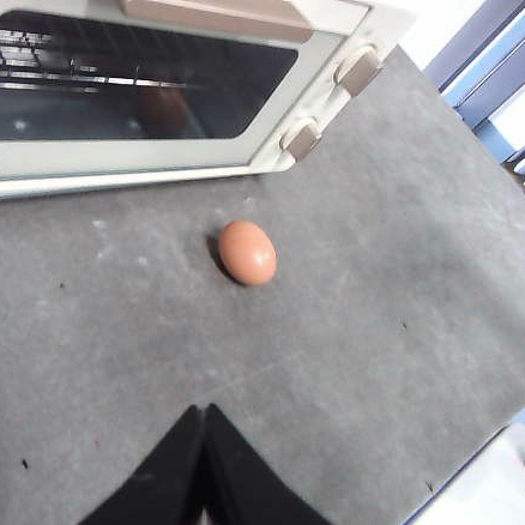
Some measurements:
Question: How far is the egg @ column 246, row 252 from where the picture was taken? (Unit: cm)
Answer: 45.1cm

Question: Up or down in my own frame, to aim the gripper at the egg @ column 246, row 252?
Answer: down

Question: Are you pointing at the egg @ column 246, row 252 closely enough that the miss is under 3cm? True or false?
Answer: false

